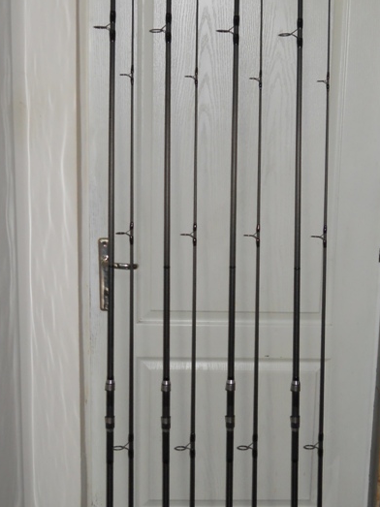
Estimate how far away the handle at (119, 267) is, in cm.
262.3
